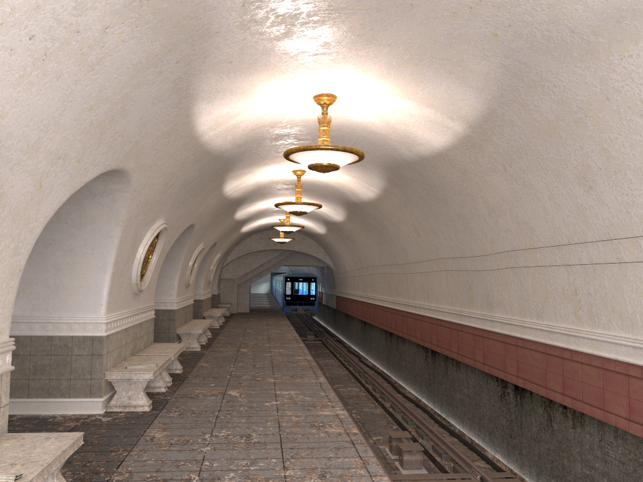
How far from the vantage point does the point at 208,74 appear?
17.3 feet

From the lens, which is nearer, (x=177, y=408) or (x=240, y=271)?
(x=177, y=408)

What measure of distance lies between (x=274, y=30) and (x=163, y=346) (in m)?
6.62

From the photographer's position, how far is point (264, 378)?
380 inches

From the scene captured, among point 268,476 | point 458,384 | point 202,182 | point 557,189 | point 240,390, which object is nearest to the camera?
point 268,476

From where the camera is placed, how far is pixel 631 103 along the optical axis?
14.2 ft

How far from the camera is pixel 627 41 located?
3889 millimetres

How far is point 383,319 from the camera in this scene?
16.5m

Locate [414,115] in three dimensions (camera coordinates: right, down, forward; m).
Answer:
(1.17, -1.57, 6.96)

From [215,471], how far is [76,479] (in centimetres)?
116

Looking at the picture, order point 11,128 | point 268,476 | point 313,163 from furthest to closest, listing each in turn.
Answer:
point 313,163 → point 268,476 → point 11,128

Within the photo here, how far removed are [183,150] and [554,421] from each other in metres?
5.79

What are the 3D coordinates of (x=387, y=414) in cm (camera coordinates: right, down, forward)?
(143, 374, 1199)

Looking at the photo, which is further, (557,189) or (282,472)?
(557,189)

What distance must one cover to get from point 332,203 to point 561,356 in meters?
9.11

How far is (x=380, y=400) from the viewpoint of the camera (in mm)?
12914

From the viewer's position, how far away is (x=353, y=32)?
5.13 metres

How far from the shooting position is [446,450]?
877 centimetres

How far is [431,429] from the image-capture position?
9.57 metres

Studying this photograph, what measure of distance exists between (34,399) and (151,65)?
477 cm

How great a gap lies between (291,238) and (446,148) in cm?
1388

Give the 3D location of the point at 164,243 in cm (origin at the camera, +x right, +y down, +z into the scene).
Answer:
(-281, 4, 999)

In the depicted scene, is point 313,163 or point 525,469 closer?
point 313,163
